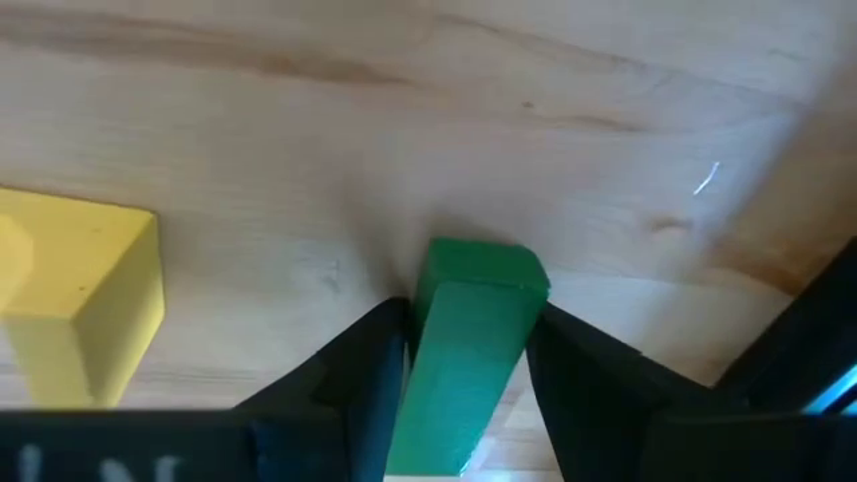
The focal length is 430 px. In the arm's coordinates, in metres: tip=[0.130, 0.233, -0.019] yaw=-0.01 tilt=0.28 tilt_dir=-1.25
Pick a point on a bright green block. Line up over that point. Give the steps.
Bright green block: pixel (472, 336)
Spot straight below the gripper: (466, 309)
Offset right in the picture ≈ -0.001 m
Offset up in the picture ≈ 0.006 m, ignoring height (the point only appears below the landing spot because of the viewpoint)
Picture right, in the arm's axes = (cos(yaw), sin(yaw)) = (cos(-0.01), sin(-0.01)) = (1.000, -0.010)
Picture up, in the arm's axes = (-sin(yaw), cos(yaw)) = (0.010, 1.000)
Move = offset right * picture right + offset up * picture up = -0.001 * (1.000, -0.010) + 0.006 * (0.010, 1.000) = (-0.001, 0.006) m
Target = tip + move = (0.130, 0.233) + (-0.001, 0.006) = (0.129, 0.239) m
Length of the move = sqrt((-0.001)^2 + 0.006^2) = 0.006 m
Lined up before the move (within 0.02 m)? 0.006 < 0.02, so yes
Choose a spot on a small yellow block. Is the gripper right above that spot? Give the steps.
Small yellow block: pixel (74, 301)
Spot straight below the gripper: (466, 309)
Offset right in the picture ≈ -0.072 m
Offset up in the picture ≈ 0.027 m
Picture right, in the arm's axes = (cos(yaw), sin(yaw)) = (cos(-0.01), sin(-0.01)) = (1.000, -0.010)
Picture up, in the arm's axes = (-sin(yaw), cos(yaw)) = (0.010, 1.000)
Move = offset right * picture right + offset up * picture up = -0.072 * (1.000, -0.010) + 0.027 * (0.010, 1.000) = (-0.072, 0.028) m
Target = tip + move = (0.130, 0.233) + (-0.072, 0.028) = (0.058, 0.261) m
Length of the move = sqrt((-0.072)^2 + 0.028^2) = 0.077 m
Lined up (within 0.02 m)? 0.077 >= 0.02, so no
